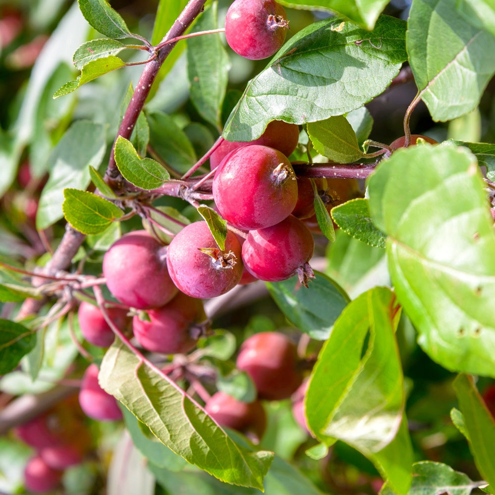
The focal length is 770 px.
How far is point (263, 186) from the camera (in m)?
0.247
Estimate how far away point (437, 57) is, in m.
0.245
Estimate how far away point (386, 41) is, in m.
0.256
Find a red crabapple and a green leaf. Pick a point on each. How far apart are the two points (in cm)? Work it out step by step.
Red crabapple: pixel (268, 138), depth ≈ 26.9 cm
Green leaf: pixel (321, 75), depth ≈ 25.9 cm
Offset in the image plane ≈ 2.6 cm
Depth offset = 26.9 - 25.9 = 1.0 cm
Straight-line distance = √(offset in the image plane² + depth offset²) = √(2.6² + 1.0²) = 2.8 cm
